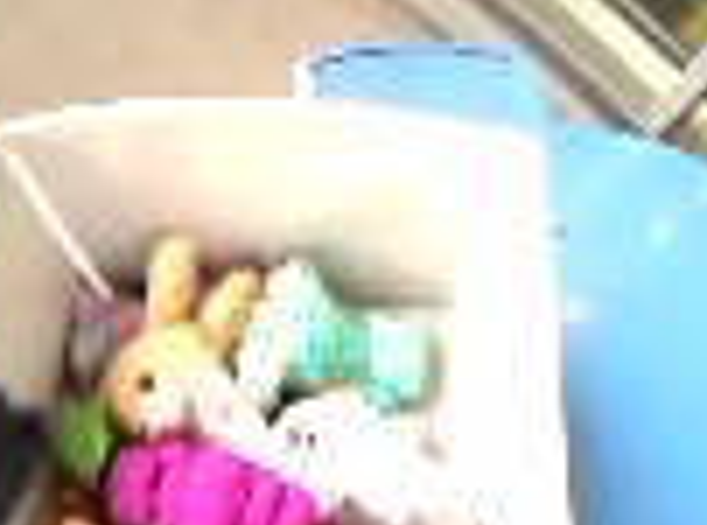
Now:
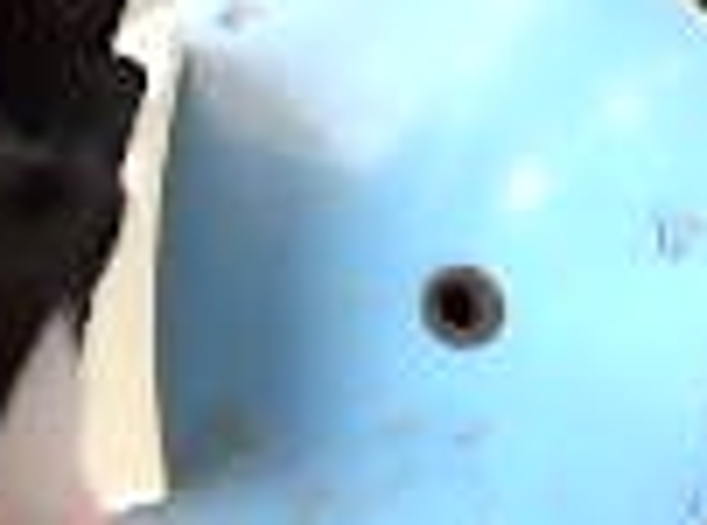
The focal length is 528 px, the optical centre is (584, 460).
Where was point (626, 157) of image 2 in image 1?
out of view
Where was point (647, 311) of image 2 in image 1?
out of view
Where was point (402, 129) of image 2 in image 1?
[669, 449]
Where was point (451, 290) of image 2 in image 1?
out of view
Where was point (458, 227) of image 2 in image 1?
out of view
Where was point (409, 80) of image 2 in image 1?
[668, 397]
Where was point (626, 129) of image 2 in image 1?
out of view
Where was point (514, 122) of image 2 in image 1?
out of view
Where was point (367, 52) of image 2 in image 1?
[633, 367]
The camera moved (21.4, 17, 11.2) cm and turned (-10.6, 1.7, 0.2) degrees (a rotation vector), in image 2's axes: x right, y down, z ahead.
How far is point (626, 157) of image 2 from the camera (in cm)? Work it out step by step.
In image 1: out of view, so can't triangulate
Estimated depth: about 47.5 cm
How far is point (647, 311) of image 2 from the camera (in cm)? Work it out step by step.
In image 1: out of view, so can't triangulate
Estimated depth: about 49.7 cm
